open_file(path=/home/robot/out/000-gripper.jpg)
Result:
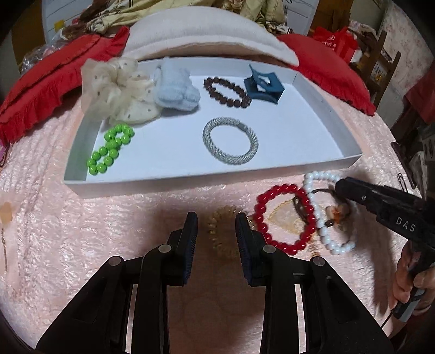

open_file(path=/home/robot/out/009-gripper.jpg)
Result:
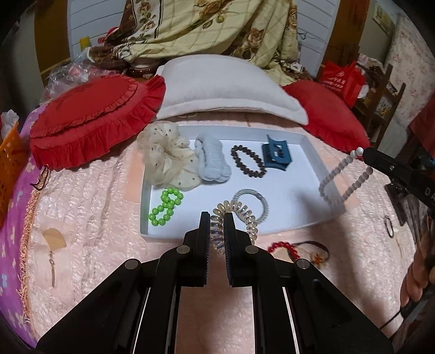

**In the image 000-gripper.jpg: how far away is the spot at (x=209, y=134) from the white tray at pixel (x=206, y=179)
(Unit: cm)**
6.2 centimeters.

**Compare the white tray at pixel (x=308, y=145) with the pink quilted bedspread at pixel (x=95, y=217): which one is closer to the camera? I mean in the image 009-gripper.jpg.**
The pink quilted bedspread.

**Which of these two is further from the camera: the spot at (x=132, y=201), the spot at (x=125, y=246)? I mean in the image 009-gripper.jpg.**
The spot at (x=132, y=201).

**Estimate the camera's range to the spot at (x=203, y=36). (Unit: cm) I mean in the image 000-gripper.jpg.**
22.8 centimeters.

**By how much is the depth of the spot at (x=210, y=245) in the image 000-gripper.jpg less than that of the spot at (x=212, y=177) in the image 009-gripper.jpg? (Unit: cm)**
11.8 centimeters.

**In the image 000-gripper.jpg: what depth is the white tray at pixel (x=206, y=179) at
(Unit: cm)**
13.0 centimeters.

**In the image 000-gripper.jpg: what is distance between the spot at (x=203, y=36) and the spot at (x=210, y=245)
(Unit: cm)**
32.9 centimeters.

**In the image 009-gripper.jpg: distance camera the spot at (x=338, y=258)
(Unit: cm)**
21.0 centimeters.

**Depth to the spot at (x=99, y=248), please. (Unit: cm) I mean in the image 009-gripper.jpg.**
18.0 centimeters.

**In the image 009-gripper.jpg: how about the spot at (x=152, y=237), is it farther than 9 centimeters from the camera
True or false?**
True.

